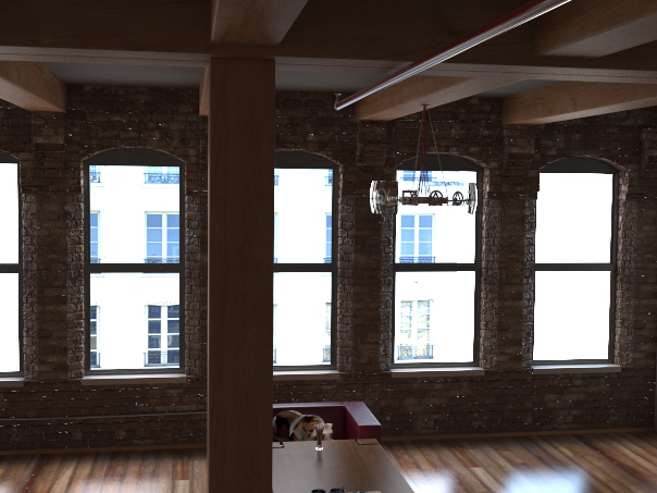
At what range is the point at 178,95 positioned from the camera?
353 inches

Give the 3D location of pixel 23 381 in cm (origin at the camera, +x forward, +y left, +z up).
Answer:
(897, 279, -124)

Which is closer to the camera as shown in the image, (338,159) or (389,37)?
(389,37)

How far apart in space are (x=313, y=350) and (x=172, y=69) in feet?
10.9

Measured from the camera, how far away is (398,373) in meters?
9.47

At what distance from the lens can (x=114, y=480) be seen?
27.0ft

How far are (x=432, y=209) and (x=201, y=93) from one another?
188 centimetres

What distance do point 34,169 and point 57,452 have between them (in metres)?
2.61

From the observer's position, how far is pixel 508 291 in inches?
377

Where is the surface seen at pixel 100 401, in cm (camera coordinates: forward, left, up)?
(908, 212, -144)

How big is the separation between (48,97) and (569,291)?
17.8 ft

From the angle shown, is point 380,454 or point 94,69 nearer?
point 380,454

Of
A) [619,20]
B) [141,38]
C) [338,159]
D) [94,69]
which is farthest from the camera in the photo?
[338,159]

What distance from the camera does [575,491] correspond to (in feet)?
26.0

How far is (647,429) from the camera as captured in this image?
988cm

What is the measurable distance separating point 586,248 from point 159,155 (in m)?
4.42

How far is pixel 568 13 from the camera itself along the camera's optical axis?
3981mm

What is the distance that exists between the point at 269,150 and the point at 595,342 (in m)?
6.49

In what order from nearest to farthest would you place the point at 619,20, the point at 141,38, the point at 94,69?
the point at 619,20, the point at 141,38, the point at 94,69

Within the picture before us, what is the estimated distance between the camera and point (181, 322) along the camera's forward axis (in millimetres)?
9304

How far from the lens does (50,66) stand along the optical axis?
750 cm

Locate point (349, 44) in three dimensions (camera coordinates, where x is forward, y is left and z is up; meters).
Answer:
(4.27, -0.09, 0.90)
